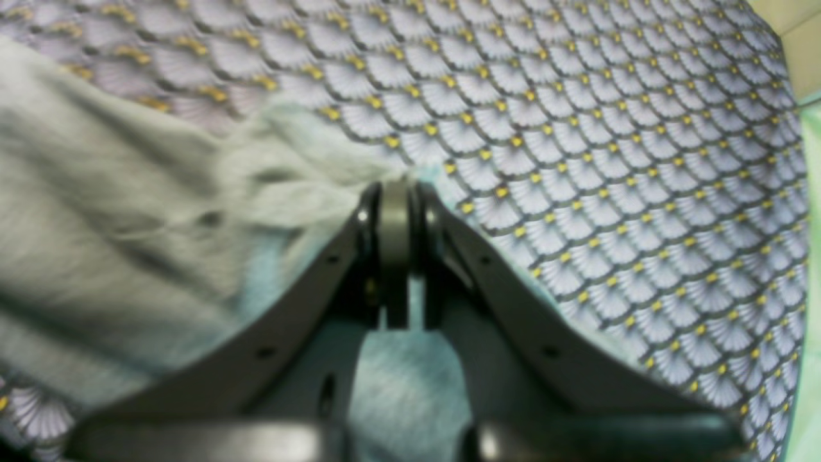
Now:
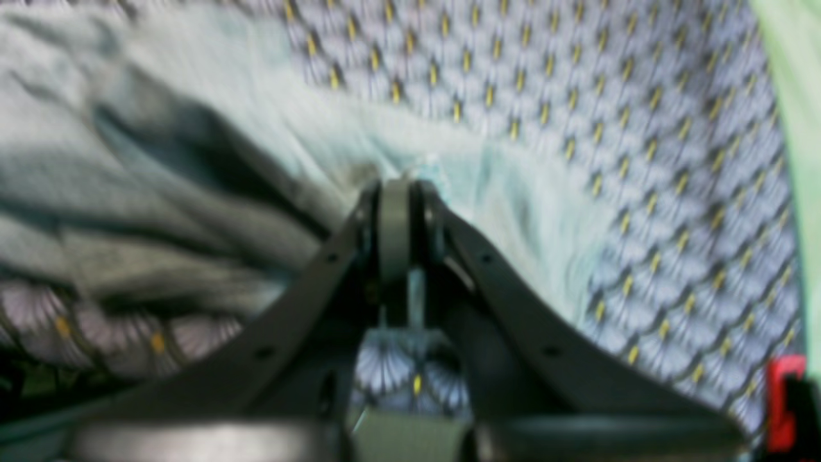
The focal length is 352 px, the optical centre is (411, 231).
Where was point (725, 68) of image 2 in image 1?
[765, 260]
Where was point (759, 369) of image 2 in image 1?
out of view
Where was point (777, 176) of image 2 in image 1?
[792, 373]
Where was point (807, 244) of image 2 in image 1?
[806, 441]
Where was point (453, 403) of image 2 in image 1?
out of view
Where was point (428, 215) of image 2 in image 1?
on the gripper
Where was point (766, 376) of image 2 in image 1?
out of view
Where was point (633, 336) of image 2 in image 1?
out of view
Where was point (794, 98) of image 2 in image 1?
[816, 293]
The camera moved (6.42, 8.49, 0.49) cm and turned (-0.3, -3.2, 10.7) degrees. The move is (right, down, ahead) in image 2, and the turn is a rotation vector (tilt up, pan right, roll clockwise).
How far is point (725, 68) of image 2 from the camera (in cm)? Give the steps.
Same point in image 1: (765, 260)
Lens distortion: small
With the camera's turn undone = (765, 260) rotated by (0.3, 3.2, -10.7) degrees = (806, 188)
Disparity in y = 188 - 68 = 120 px
Pixels from centre = 188 - 231 = -43 px
Depth = (focal length * move down - pixels from centre * move ahead) / disparity = (352 * 8.49 - (-43) * 0.49) / 120 = (2988.48 - (-21.07)) / 120 = 3009.55 / 120 = 25.1 cm
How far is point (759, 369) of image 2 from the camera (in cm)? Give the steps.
Same point in image 1: out of view, so can't triangulate
Depth ~ 19.8 cm
